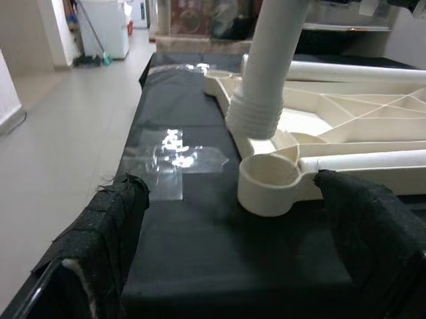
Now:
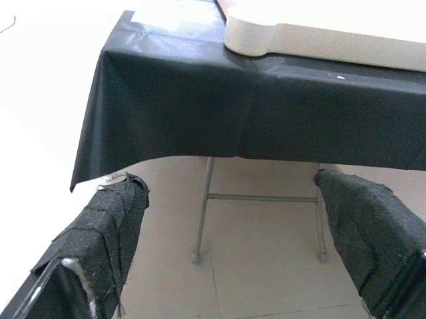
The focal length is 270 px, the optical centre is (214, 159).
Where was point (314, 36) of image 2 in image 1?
hidden
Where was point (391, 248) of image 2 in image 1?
on the gripper
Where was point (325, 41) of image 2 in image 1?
hidden
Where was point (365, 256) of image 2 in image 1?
on the gripper
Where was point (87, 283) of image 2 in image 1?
on the gripper
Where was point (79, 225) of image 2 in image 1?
on the gripper
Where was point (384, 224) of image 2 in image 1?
on the gripper
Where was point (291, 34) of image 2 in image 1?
hidden
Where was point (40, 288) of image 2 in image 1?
on the gripper
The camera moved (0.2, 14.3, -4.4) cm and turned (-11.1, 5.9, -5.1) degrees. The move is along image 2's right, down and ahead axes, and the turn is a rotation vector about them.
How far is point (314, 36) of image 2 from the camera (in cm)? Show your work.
Match in image 1: hidden, so can't triangulate
Estimated depth ≈ 32.6 cm
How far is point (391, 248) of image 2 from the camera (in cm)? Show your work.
Match in image 1: it moves with the camera, so can't triangulate
Estimated depth ≈ 6.4 cm
